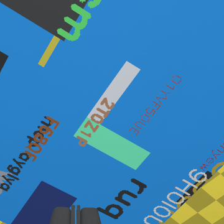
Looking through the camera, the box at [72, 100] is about 15 centimeters away.
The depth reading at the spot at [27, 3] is 13 centimeters.
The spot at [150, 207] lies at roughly 19 centimeters from the camera.
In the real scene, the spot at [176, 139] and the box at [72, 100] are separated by 6 centimeters, point to point.
